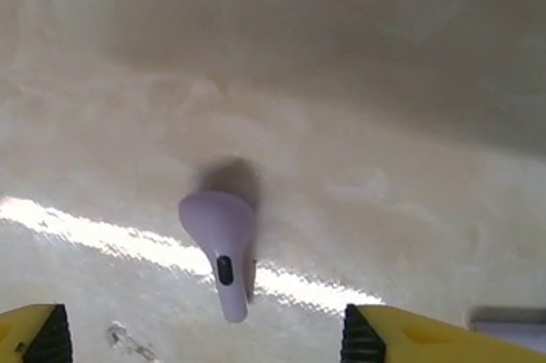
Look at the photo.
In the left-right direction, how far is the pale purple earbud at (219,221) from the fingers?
right 3 millimetres
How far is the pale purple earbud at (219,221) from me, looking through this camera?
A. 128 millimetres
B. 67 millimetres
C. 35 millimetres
A
